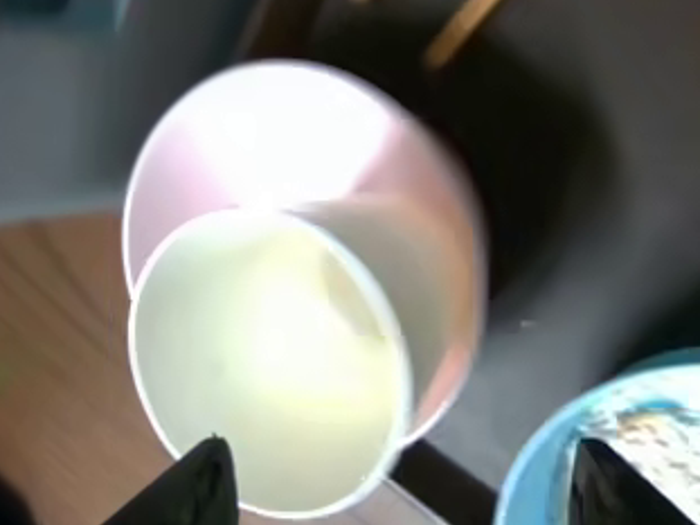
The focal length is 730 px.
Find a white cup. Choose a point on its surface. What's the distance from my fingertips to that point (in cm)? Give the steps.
Where the fingertips would meet: pixel (392, 502), depth ≈ 9.5 cm
White cup: pixel (268, 339), depth ≈ 19.6 cm
Ahead = object depth − fingertip depth = 19.6 − 9.5 = 10.1 cm
Right of the fingertips ≈ -3.3 cm
Down from the fingertips ≈ -0.7 cm
Distance = √(ahead² + right² + down²) = √(10.1² + (-3.3)² + (-0.7)²) = 10.6 cm
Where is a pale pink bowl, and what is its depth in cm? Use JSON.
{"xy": [282, 138], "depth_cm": 23.3}
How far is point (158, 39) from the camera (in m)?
0.23
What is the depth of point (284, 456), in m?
0.18
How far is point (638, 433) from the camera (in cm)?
21.9
